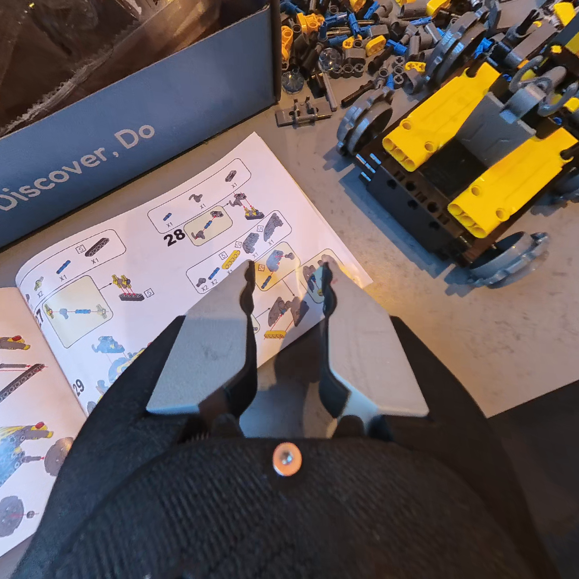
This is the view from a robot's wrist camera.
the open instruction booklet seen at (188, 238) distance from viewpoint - 0.156 m
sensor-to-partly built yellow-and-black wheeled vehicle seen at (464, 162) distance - 0.130 m
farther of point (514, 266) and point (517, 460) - point (517, 460)
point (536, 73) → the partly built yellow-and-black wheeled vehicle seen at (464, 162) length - 0.040 m
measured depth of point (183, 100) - 0.134 m
